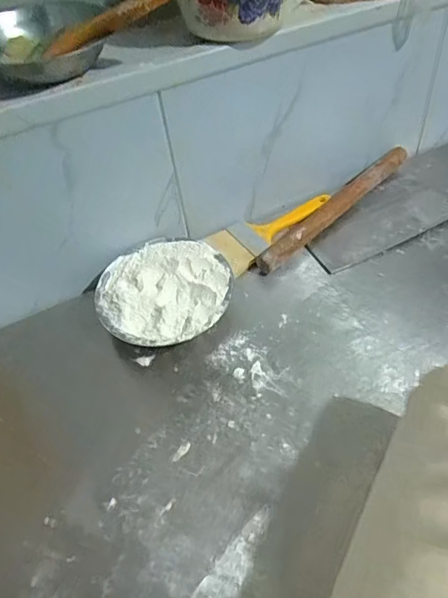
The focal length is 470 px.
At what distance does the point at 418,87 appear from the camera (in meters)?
0.689

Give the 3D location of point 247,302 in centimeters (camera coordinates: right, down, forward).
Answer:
(2.8, 0.3, 56.3)

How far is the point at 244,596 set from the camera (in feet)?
1.278

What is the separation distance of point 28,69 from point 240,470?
40.7cm

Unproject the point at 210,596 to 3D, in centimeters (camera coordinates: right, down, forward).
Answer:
(-0.9, 23.2, 39.1)

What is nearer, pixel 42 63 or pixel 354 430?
pixel 42 63

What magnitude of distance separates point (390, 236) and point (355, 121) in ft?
0.678

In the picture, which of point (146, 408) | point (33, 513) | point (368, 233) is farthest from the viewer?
point (368, 233)

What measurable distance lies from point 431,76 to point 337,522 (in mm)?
615

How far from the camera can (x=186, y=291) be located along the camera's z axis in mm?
546

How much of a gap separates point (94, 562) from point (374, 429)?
0.891ft

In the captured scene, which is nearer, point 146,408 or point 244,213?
point 146,408

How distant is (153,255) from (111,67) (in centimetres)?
21.1

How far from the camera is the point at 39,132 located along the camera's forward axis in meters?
0.448

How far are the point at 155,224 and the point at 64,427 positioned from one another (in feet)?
0.825

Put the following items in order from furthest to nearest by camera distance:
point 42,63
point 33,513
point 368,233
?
point 368,233 → point 33,513 → point 42,63

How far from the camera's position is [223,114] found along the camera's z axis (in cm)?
52.7

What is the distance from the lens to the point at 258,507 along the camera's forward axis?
0.428m

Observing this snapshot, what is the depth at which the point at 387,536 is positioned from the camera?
306 millimetres

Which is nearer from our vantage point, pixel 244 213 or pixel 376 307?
pixel 376 307

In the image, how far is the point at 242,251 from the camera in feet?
1.992

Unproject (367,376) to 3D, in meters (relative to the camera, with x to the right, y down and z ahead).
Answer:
(0.150, 0.080, 0.495)

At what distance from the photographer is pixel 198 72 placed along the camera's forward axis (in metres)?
0.472
